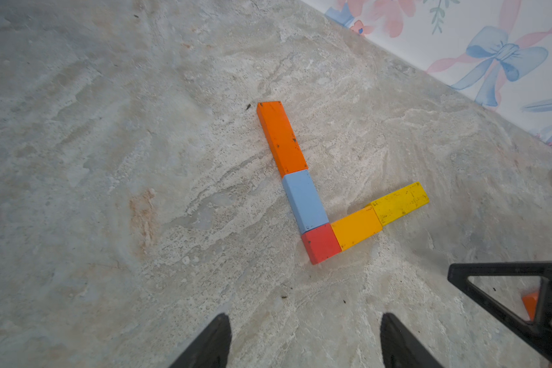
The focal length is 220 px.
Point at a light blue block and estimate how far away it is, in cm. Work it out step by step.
Pixel: (301, 192)
Endpoints: (294, 172), (314, 228)
Apparent size = √((314 − 294)² + (228 − 172)²) = 59 px
Physical size ≈ 5.9 cm
Distance = focal length × physical size / apparent size = 220 × 5.9 / 59 = 22.0 cm
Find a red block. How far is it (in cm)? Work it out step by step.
Pixel: (321, 244)
Endpoints: (306, 250), (335, 237)
Apparent size = √((335 − 306)² + (250 − 237)²) = 32 px
Physical size ≈ 3.3 cm
Distance = focal length × physical size / apparent size = 220 × 3.3 / 32 = 22.7 cm
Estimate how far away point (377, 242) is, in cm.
25.9
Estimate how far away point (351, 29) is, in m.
0.428
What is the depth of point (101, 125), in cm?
20.1
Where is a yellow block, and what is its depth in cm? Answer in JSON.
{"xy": [358, 225], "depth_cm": 24.0}
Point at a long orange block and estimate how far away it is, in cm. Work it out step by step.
Pixel: (273, 118)
Endpoints: (267, 102), (294, 172)
Apparent size = √((294 − 267)² + (172 − 102)²) = 75 px
Physical size ≈ 8.6 cm
Distance = focal length × physical size / apparent size = 220 × 8.6 / 75 = 25.2 cm
